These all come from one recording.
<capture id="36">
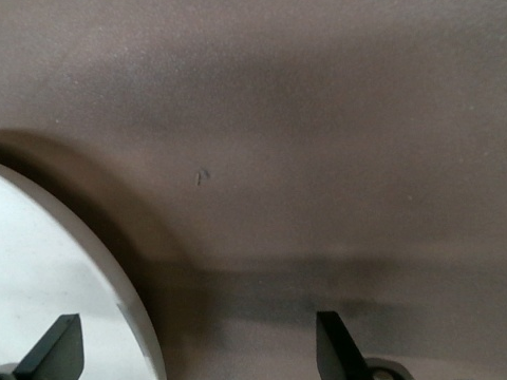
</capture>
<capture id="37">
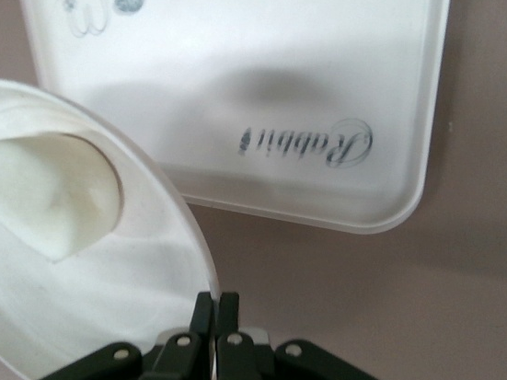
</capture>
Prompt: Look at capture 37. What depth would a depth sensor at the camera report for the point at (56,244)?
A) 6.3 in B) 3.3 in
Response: A

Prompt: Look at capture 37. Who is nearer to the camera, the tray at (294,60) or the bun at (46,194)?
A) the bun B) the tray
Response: A

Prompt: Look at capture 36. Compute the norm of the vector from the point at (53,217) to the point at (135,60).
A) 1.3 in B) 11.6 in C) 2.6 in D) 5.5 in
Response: C

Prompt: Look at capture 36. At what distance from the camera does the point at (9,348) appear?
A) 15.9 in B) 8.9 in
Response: B

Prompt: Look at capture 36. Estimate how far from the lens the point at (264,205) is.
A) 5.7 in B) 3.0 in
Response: A

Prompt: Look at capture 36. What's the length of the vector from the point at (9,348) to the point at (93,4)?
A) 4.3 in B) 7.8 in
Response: B

